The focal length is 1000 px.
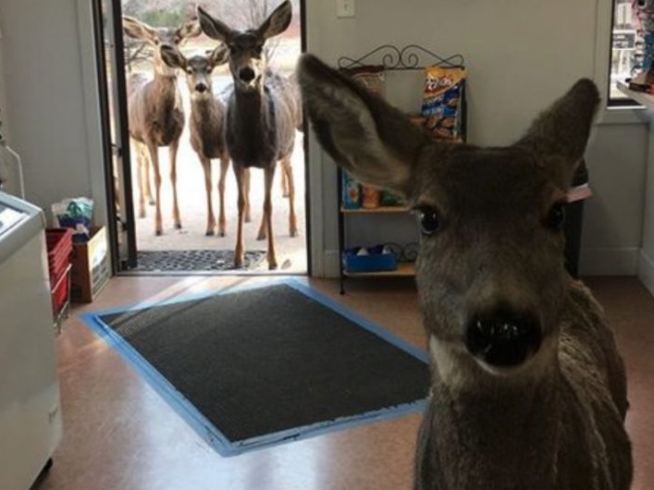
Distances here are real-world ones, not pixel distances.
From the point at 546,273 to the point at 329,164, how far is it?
11.4 ft

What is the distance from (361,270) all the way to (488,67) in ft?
3.65

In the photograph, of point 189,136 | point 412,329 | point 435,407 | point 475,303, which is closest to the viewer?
point 475,303

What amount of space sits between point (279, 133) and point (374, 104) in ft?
12.1

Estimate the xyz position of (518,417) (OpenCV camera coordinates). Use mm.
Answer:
(266, 239, 1396)

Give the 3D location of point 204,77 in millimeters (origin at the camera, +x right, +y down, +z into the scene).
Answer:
(-650, -893, 5338)

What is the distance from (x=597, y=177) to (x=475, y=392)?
11.9 feet

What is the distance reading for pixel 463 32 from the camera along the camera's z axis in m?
4.62

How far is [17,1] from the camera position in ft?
15.5

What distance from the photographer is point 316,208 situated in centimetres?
487

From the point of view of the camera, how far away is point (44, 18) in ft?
15.5

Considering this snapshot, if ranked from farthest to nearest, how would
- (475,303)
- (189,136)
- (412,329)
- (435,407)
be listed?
(189,136) > (412,329) > (435,407) > (475,303)

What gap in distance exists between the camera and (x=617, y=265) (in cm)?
490

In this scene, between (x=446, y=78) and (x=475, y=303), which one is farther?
(x=446, y=78)

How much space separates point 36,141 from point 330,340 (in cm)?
186

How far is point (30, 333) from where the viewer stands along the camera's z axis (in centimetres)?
292

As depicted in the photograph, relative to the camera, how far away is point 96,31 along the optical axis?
4.77 meters

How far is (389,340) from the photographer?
4131 mm

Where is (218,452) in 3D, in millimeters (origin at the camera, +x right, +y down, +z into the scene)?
(-352, 675, 3261)

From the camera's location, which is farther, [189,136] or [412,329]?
[189,136]

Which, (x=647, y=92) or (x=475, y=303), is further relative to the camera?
(x=647, y=92)

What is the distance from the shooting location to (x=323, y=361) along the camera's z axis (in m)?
3.92

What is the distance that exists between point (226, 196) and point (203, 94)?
2.39 ft
